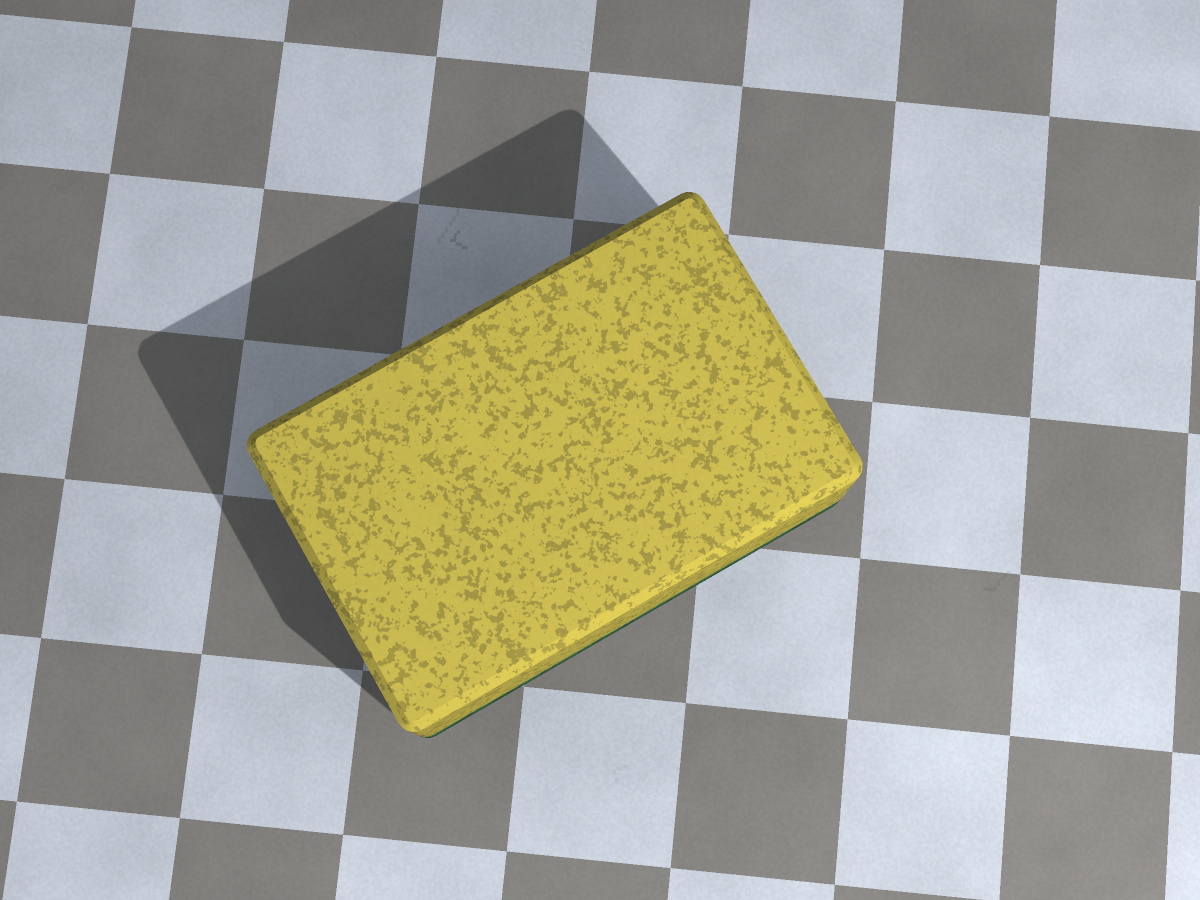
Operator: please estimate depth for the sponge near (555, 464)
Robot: around 397 mm
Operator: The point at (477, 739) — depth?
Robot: around 425 mm
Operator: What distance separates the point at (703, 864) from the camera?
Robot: around 421 mm
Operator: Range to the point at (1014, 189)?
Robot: around 447 mm
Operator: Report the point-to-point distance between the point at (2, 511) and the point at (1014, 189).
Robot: around 231 mm
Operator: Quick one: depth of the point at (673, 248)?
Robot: around 405 mm
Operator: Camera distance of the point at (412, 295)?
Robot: around 442 mm
